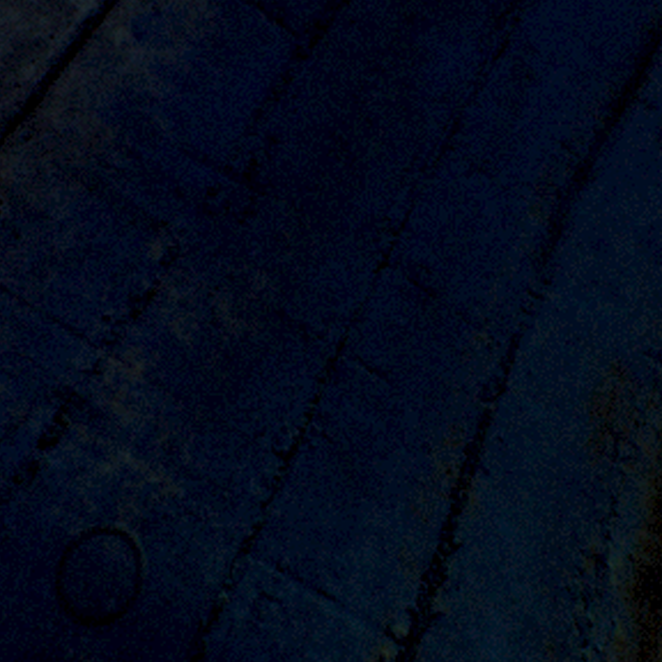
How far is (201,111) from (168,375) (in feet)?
1.71

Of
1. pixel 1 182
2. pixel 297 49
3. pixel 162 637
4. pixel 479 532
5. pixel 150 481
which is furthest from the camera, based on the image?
pixel 297 49

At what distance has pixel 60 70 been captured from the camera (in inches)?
50.5

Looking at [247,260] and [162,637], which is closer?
[162,637]

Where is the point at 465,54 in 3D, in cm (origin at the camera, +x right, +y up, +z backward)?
(26, 56, -166)

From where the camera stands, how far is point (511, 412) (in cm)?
146

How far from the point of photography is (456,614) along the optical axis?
4.00ft

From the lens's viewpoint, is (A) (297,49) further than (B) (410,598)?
Yes

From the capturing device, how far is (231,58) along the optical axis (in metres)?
1.44

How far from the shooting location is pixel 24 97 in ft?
4.06

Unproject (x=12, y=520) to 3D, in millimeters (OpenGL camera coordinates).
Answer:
(-439, -261, -939)

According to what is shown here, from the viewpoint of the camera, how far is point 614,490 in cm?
150

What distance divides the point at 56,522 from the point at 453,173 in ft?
3.43

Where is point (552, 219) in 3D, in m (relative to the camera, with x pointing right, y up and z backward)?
(0.45, 0.22, -1.65)

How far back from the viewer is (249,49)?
1463mm

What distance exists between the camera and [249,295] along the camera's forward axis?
1.29m

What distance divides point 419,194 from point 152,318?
62 centimetres

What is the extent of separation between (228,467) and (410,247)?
59 cm

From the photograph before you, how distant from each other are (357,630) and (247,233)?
0.70m

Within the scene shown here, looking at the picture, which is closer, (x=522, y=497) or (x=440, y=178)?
(x=522, y=497)

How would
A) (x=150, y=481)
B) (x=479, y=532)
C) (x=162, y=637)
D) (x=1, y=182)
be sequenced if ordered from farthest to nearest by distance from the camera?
(x=479, y=532) → (x=1, y=182) → (x=150, y=481) → (x=162, y=637)

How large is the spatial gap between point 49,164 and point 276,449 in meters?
0.61

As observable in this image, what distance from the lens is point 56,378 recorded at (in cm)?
106
